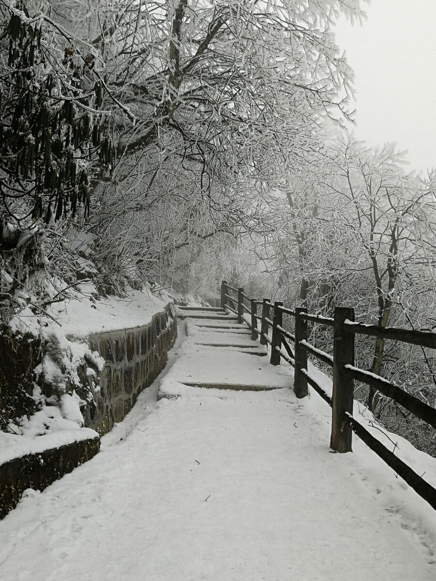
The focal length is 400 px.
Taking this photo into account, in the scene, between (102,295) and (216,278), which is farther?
(216,278)

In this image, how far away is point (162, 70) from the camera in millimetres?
4691

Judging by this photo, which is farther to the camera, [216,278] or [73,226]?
[216,278]

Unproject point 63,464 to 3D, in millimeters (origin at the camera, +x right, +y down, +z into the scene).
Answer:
(-1076, 1217, 2777)

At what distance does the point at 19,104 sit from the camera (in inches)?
90.0

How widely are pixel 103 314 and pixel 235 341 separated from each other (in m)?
4.44

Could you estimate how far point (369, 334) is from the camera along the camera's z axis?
2.96 meters

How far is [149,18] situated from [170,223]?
3605 millimetres

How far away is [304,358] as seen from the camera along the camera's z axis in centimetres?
482

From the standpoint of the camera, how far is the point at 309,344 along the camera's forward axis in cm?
453

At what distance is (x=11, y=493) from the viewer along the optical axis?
2.36 meters

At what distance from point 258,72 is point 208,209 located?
3.18 metres

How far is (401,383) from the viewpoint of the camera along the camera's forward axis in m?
9.81

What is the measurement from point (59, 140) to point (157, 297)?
690 centimetres

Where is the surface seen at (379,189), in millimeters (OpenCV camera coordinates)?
(4007, -2508, 9825)

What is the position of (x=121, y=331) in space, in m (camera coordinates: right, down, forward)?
(-1.16, 0.49, 4.76)

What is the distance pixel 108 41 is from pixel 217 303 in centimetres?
1937

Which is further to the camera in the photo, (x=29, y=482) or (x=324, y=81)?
(x=324, y=81)

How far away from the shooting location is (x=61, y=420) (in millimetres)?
3041

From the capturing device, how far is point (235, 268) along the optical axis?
13475 millimetres

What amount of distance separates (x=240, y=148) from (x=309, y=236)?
24.0 feet

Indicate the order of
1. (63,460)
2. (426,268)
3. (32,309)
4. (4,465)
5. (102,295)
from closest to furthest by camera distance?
1. (4,465)
2. (63,460)
3. (32,309)
4. (102,295)
5. (426,268)

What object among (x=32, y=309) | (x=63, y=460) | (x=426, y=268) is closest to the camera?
(x=63, y=460)
